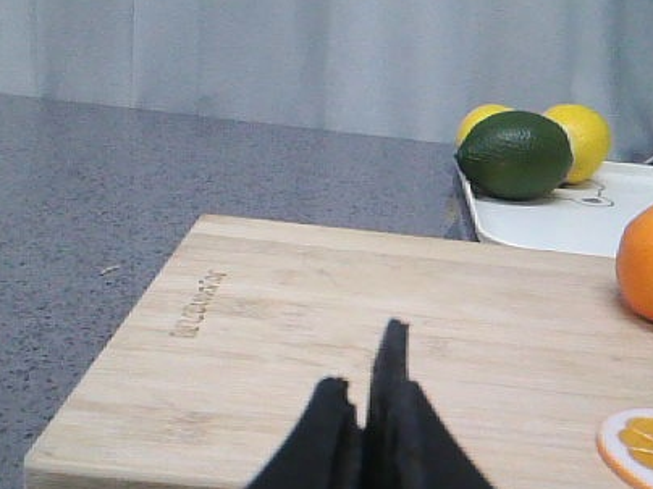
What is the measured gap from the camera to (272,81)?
778mm

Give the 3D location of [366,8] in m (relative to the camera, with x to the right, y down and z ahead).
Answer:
(0.038, -0.222, 0.749)

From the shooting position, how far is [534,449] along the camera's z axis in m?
0.262

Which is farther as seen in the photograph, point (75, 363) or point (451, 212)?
point (451, 212)

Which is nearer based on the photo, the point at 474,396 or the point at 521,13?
the point at 474,396

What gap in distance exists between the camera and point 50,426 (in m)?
0.254

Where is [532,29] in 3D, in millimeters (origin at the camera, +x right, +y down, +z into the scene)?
(196, -204, 747)

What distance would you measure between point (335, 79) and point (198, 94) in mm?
134

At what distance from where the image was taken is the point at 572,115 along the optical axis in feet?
2.106

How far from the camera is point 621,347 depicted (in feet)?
1.126

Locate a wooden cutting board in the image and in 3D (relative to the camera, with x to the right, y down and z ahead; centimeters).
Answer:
(472, 373), at (5.7, 5.1, 30.7)

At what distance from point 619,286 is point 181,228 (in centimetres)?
25.6

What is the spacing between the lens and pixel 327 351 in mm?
316

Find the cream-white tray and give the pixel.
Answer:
(627,225)

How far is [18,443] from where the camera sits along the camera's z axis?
0.272m

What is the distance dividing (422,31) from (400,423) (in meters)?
0.695

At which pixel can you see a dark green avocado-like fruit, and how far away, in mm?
[516, 154], 567 mm

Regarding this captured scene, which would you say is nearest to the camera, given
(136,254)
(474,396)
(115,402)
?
(115,402)

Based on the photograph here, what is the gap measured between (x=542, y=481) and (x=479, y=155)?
363 mm

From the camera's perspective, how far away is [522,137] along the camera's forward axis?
56.9 centimetres
